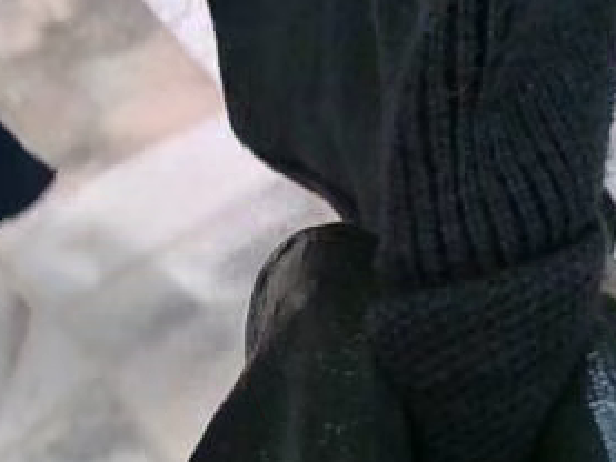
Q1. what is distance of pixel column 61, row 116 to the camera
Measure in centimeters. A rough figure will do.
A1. 104 centimeters

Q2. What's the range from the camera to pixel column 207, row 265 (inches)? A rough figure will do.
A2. 37 inches

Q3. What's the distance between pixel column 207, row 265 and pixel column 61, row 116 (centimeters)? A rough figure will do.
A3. 26 centimeters

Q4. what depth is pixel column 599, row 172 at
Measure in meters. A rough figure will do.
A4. 0.06 meters

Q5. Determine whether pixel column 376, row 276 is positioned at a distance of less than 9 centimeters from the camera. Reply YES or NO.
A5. YES

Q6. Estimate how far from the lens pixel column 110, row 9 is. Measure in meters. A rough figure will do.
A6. 1.08 meters

